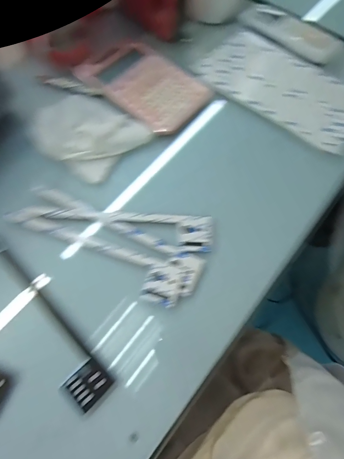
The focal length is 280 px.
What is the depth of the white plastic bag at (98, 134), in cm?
38.2
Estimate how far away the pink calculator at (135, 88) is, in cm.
42.1
